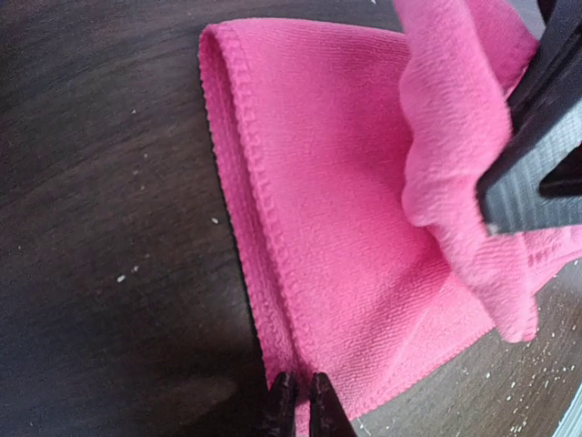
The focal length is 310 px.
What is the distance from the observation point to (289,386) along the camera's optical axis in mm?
85

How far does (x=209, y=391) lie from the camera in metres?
0.087

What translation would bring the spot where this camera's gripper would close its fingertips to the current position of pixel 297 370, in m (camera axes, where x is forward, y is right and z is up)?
(0.001, -0.001, 0.006)

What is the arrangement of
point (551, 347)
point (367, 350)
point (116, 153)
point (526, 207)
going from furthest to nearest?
point (551, 347) → point (367, 350) → point (116, 153) → point (526, 207)

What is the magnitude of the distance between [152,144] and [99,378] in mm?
75

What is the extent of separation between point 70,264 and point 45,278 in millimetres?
10

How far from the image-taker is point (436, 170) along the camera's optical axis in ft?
0.207

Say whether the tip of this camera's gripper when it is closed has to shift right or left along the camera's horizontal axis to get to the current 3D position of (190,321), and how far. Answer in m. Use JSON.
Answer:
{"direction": "left", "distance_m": 0.034}

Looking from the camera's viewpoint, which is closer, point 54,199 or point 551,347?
point 54,199

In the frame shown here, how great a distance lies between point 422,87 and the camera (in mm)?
62

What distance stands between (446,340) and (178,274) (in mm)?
114

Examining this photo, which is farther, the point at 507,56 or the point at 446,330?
the point at 446,330

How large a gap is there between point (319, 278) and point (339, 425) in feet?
0.154

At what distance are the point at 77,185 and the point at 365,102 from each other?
0.103m

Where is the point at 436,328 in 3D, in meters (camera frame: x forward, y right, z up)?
(0.116, 0.058, -0.042)

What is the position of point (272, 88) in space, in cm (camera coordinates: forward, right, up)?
(9.1, -0.8, 4.5)

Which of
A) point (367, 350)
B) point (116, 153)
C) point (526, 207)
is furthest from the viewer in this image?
point (367, 350)

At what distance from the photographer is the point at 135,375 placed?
0.079 metres

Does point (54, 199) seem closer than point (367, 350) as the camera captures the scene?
Yes

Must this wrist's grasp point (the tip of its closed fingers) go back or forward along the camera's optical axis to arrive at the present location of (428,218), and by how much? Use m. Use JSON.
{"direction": "back", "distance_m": 0.024}

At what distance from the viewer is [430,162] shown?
6.4 cm

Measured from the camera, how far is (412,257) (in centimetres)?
11.1

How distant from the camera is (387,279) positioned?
10.7cm

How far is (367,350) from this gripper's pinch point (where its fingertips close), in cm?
2.7

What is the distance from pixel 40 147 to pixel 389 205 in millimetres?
122

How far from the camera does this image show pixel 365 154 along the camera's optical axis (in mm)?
106

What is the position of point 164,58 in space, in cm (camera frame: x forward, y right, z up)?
(8.6, -4.5, 5.7)
